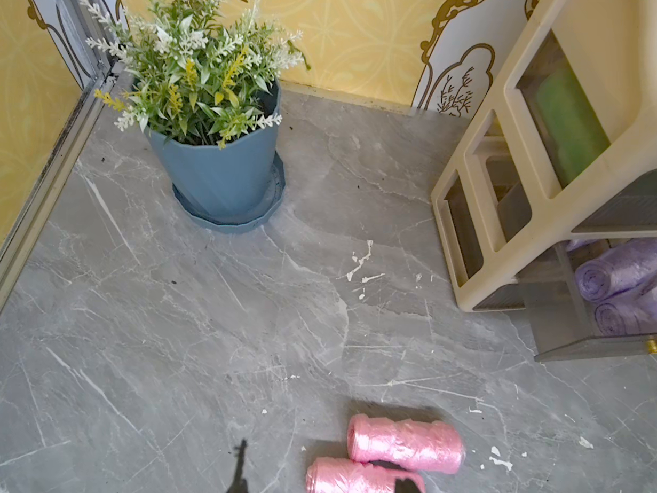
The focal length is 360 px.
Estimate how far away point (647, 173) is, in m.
0.211
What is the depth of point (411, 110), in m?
0.546
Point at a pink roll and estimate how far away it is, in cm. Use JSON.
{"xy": [416, 445], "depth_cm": 32.1}
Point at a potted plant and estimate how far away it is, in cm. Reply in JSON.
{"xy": [203, 95], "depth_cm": 28.5}
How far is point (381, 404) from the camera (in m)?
0.363
